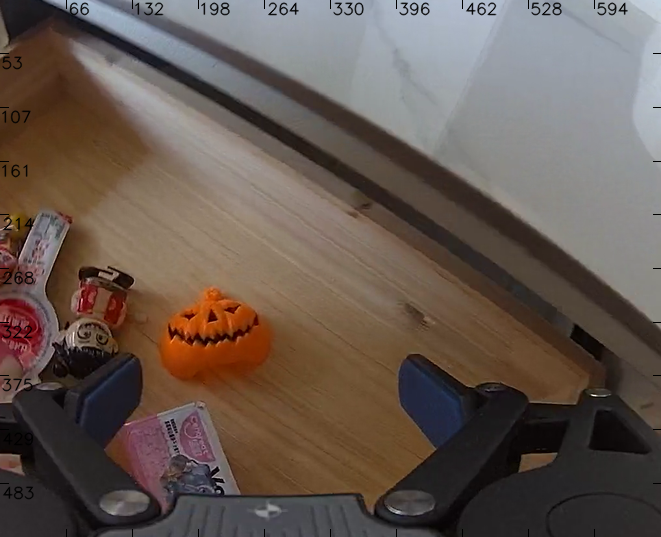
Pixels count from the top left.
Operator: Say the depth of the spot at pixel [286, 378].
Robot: 25.3 cm
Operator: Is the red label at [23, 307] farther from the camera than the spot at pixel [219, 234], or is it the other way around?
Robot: the spot at pixel [219, 234]
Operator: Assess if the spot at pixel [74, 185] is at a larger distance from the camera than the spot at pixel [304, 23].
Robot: yes
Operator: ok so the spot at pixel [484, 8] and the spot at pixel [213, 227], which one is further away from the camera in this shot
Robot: the spot at pixel [213, 227]
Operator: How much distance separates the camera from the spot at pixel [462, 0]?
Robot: 15.6 cm
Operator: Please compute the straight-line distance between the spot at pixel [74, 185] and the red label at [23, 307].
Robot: 10.2 cm
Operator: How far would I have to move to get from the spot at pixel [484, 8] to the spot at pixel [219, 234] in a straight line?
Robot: 19.5 cm
